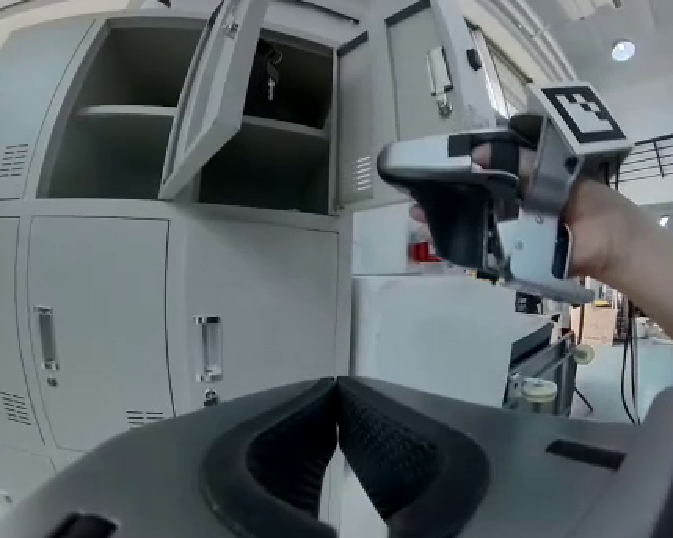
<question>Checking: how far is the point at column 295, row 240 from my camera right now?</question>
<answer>about 408mm</answer>
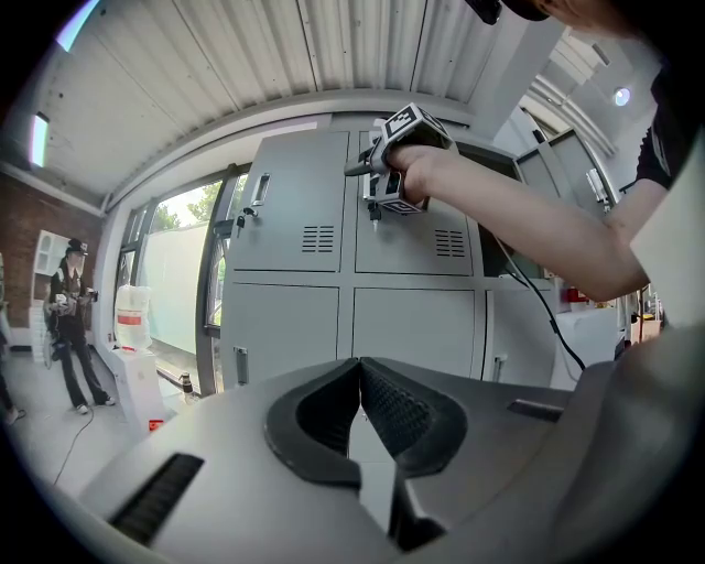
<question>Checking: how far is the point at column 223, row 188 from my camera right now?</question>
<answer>about 1243mm</answer>
